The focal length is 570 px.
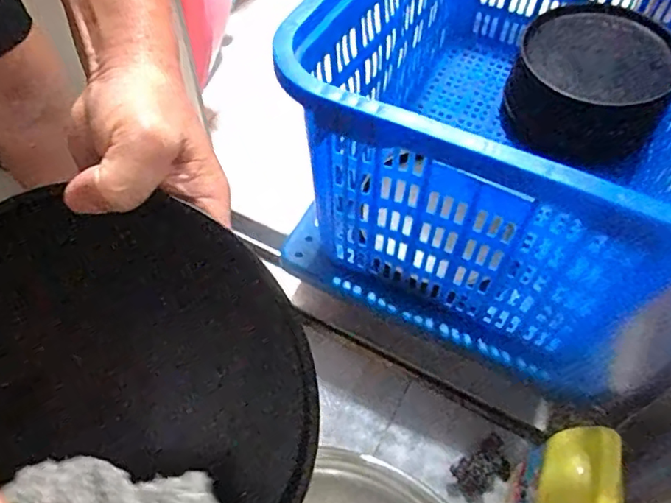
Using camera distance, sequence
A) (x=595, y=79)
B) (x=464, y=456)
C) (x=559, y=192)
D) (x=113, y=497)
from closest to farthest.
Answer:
1. (x=113, y=497)
2. (x=559, y=192)
3. (x=464, y=456)
4. (x=595, y=79)

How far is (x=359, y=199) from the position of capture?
0.644 m

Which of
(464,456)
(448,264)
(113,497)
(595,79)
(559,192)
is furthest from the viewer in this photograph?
(595,79)

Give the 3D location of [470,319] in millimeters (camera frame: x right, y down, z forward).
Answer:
(173, 85, 731)

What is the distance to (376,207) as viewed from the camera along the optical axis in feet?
2.114

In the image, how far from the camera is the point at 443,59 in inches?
39.07

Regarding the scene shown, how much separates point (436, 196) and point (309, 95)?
0.557 ft

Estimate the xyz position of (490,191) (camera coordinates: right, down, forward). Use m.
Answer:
(0.145, -0.057, 0.528)

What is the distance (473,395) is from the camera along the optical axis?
0.859m

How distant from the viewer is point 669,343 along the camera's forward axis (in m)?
0.663

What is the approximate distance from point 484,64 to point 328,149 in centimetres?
54.8

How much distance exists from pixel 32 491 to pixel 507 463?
0.674 meters

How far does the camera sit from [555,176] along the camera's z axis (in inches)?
17.75

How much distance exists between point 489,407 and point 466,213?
39.8 centimetres

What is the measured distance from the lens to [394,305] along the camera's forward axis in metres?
0.765

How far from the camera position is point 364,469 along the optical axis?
27.22 inches

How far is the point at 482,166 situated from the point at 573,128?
605 mm

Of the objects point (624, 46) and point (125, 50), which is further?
point (624, 46)

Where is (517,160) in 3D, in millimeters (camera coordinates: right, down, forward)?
(149, -75, 463)

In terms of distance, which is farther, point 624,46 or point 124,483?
point 624,46

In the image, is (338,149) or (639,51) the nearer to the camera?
(338,149)

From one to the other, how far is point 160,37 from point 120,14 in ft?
0.079

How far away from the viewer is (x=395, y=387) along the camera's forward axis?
0.888 metres
